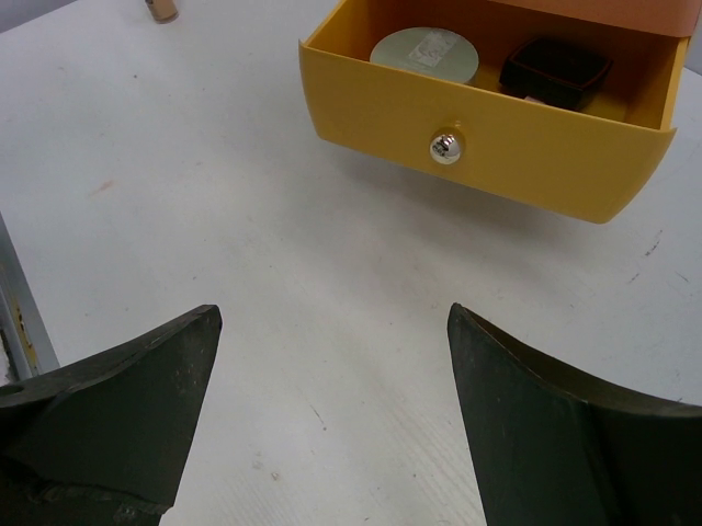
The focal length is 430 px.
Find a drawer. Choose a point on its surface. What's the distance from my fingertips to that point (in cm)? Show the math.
Where the fingertips would meet: at (333, 317), depth ~ 14.9 cm
Drawer: at (483, 164), depth ~ 27.8 cm
Forward = object depth - fingertip depth = 27.8 - 14.9 = 12.9 cm
Right of the fingertips ~ 9.2 cm
Down from the fingertips ~ -8.5 cm
Straight-line distance = sqrt(forward**2 + right**2 + down**2) = sqrt(12.9**2 + 9.2**2 + (-8.5)**2) = 18.0 cm
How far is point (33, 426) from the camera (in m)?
0.063
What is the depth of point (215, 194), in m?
0.447
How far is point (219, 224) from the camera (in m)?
0.427
